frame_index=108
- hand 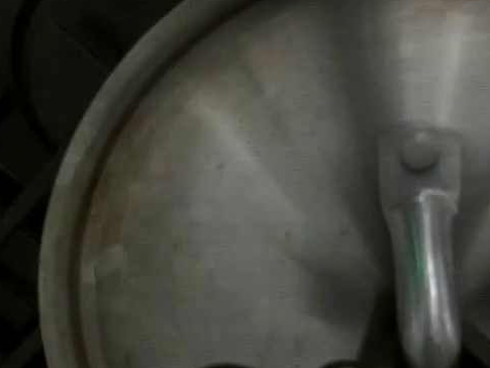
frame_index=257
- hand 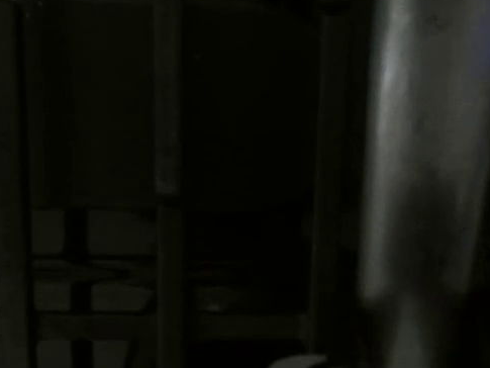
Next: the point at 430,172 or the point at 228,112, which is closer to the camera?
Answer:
the point at 430,172
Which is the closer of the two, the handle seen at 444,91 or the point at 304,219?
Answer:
the handle seen at 444,91
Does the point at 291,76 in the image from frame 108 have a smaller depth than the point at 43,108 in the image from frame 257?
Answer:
yes
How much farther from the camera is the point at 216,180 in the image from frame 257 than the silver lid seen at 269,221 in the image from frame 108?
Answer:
8.3 cm
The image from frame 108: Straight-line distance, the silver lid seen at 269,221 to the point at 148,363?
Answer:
4.8 cm
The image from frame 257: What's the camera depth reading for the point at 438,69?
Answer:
13.3 cm
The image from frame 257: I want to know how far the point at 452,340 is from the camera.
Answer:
14.8 cm
